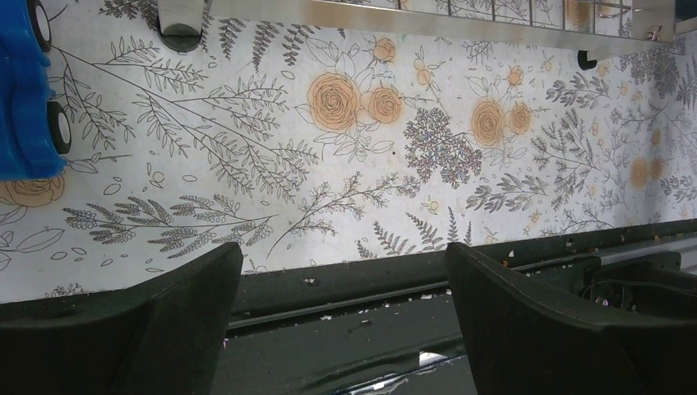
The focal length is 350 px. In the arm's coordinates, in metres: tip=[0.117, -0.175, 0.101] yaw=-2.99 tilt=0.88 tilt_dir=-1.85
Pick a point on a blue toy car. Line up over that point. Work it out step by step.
Blue toy car: at (34, 127)
Where the gripper would land: (282, 217)
Gap right in the image ~ -0.117 m
Gap up in the image ~ 0.050 m
Image right, in the arm's axes = (cos(yaw), sin(yaw)) = (cos(-2.99), sin(-2.99)) = (-0.989, -0.151)
Image up, in the arm's axes = (-sin(yaw), cos(yaw)) = (0.151, -0.989)
Move = gap right * image right + gap up * image up = -0.117 * (-0.989, -0.151) + 0.050 * (0.151, -0.989) = (0.123, -0.032) m
Goal = tip + move = (0.117, -0.175) + (0.123, -0.032) = (0.240, -0.207) m
Distance to move = sqrt(0.123**2 + (-0.032)**2) = 0.127 m
Lined up before moving (within 0.02 m)? 0.127 >= 0.02, so no
